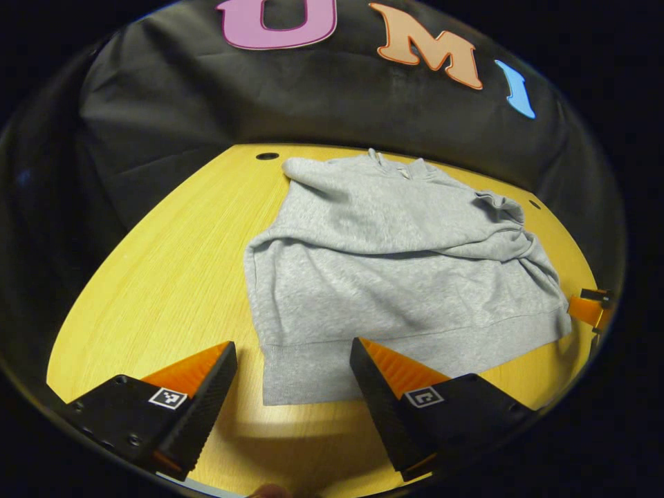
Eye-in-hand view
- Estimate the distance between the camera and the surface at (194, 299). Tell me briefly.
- The camera is 161mm from the surface at (194, 299).
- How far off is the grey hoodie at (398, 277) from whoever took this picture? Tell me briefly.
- The depth is 199mm.
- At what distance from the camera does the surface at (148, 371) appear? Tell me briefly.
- The camera is 98mm from the surface at (148, 371).
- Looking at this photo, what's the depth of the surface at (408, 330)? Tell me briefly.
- 156mm or so.
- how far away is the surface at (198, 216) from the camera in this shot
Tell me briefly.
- About 252mm from the camera.
